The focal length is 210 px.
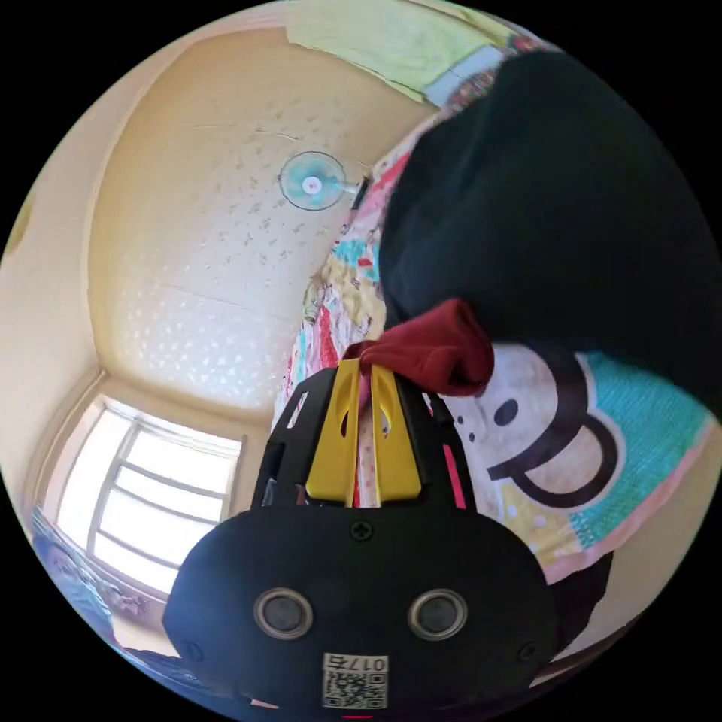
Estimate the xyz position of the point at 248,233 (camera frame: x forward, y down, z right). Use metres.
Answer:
(1.280, -1.020, -0.865)

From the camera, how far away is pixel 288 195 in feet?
3.231

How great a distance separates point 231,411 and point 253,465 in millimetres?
739

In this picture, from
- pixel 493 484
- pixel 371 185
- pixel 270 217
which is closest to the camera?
pixel 493 484

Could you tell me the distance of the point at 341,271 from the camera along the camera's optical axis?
956 millimetres

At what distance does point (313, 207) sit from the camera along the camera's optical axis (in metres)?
1.117

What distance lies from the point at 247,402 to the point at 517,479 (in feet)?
8.593

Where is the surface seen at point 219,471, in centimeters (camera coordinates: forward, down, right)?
(196.4, 122.4, -167.6)

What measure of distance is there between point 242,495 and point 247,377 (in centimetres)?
125.0

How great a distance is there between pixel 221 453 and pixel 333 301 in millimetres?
2402

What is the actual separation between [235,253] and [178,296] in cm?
70.1

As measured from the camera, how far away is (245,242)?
131.6 cm

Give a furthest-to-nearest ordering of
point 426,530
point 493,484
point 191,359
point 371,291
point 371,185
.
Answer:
1. point 191,359
2. point 371,185
3. point 371,291
4. point 493,484
5. point 426,530

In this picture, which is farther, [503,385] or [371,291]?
[371,291]

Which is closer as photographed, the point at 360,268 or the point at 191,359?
the point at 360,268

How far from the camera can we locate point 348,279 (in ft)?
2.460

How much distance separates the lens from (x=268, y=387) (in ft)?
7.140

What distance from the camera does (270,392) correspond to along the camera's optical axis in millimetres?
2229

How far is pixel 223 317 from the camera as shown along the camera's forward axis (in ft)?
5.341

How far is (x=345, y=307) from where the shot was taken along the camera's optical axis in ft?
2.150

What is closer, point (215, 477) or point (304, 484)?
point (304, 484)

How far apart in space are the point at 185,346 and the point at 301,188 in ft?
5.970

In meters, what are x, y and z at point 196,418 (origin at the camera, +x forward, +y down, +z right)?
(2.076, 0.624, -2.028)
